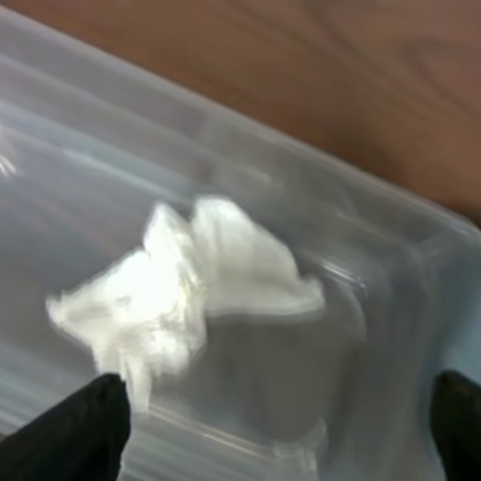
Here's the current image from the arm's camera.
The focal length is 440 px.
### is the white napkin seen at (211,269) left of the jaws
Yes

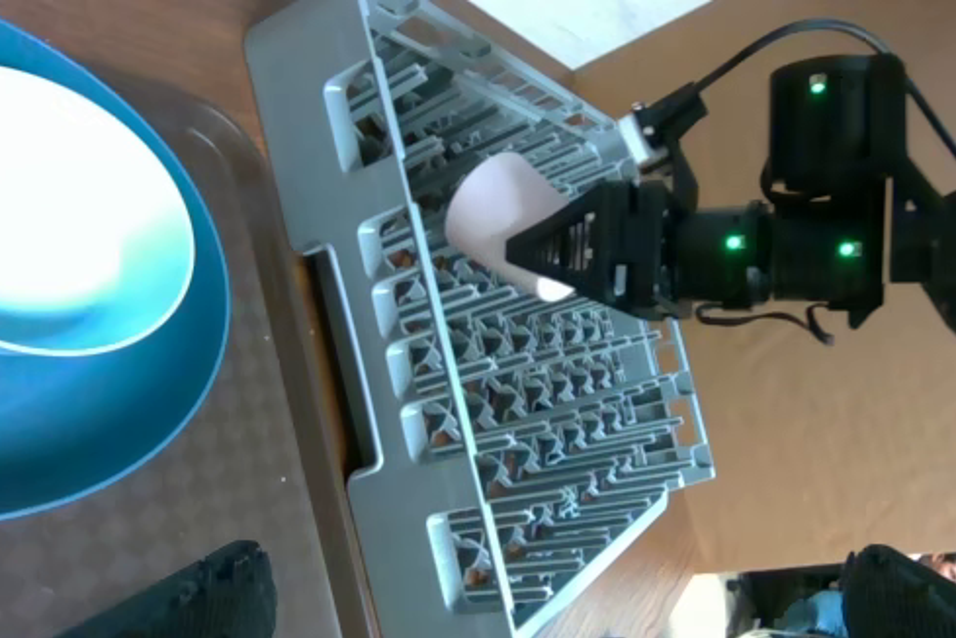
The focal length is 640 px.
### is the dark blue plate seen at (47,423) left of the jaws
Yes

